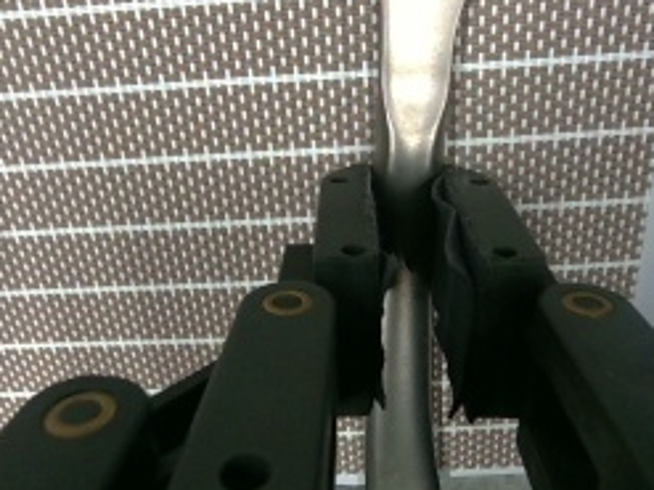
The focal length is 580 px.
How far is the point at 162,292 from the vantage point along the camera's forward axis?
0.391 feet

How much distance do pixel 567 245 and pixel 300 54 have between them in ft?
0.20

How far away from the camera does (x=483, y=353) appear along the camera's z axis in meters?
0.08

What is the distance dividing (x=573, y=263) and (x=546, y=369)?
46 mm

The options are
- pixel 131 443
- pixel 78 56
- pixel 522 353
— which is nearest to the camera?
pixel 131 443

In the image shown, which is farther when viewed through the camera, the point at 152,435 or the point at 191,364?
the point at 191,364

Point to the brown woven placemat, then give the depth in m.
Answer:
(70, 120), 0.104 m

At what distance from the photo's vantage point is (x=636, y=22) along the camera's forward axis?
9.0 cm

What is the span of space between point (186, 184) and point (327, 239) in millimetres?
39

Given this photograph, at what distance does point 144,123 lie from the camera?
0.340ft

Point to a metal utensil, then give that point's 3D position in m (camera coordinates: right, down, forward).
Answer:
(414, 67), at (0.014, -0.029, 0.093)

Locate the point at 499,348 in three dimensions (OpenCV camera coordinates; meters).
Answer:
(0.024, 0.014, 0.078)

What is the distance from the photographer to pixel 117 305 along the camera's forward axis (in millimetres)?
121

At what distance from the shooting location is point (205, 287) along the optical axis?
0.387 feet

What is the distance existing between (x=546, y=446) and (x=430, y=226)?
3.9 centimetres

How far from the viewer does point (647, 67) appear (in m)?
0.09

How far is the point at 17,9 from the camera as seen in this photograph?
9.6 cm

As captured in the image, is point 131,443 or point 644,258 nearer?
point 131,443

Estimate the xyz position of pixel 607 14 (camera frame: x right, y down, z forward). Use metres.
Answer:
(0.046, -0.037, 0.090)
